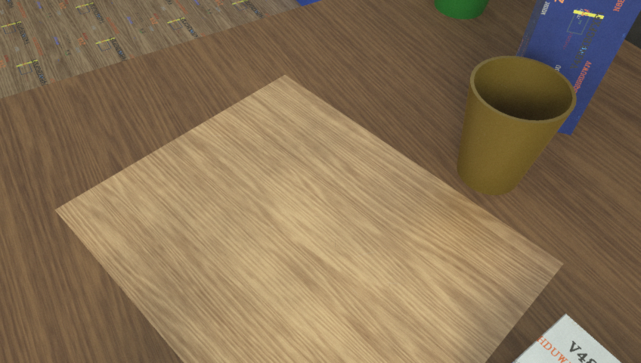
distance camera to the cup at column 503, row 136 ... 393 mm
pixel column 327, row 47 depth beyond pixel column 603, row 28 ... 168 mm
pixel column 315, row 162 distance from lens ... 475 mm
measured depth of pixel column 246, row 44 ... 590 mm
